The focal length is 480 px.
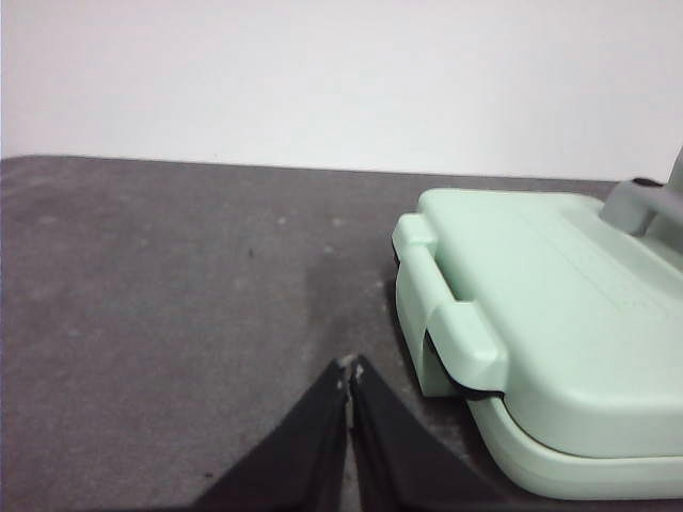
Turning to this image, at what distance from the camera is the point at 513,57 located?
0.679m

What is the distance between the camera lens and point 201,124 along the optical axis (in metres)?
0.658

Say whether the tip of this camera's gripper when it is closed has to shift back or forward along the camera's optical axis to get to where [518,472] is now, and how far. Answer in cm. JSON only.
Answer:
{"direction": "forward", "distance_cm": 10.8}

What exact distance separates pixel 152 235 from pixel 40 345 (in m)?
0.172

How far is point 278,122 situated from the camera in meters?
0.671

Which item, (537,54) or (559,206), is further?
(537,54)

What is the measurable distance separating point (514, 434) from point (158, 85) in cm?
60.2

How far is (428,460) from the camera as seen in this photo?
7.6 cm

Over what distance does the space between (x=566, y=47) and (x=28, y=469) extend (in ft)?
2.473

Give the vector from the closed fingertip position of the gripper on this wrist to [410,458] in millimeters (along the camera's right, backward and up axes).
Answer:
(9, 47, -2)

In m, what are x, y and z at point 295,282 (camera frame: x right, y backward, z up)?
(-0.047, -0.413, -0.022)

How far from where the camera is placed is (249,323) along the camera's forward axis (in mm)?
354

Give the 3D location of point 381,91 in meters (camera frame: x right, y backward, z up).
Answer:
(0.044, -0.672, 0.229)

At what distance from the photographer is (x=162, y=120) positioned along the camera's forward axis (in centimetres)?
64.9

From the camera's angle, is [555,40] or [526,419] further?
[555,40]

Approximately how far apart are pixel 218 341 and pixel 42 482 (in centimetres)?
12.7

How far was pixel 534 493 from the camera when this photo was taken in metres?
0.245

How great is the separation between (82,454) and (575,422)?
236 mm

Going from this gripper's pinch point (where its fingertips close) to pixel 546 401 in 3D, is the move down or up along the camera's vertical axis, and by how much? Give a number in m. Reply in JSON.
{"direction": "down", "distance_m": 0.033}

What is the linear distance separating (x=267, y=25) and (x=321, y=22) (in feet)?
0.227

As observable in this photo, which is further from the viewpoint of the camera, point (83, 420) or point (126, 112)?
point (126, 112)

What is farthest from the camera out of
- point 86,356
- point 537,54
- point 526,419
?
point 537,54

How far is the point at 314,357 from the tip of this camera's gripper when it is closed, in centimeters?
20.9

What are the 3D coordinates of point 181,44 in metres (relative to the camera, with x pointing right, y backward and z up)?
(-0.210, -0.611, 0.266)

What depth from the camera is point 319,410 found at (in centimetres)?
9.2

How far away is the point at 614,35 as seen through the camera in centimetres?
68.2

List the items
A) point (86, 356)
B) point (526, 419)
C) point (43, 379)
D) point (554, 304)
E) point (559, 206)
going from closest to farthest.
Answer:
point (526, 419)
point (554, 304)
point (43, 379)
point (86, 356)
point (559, 206)
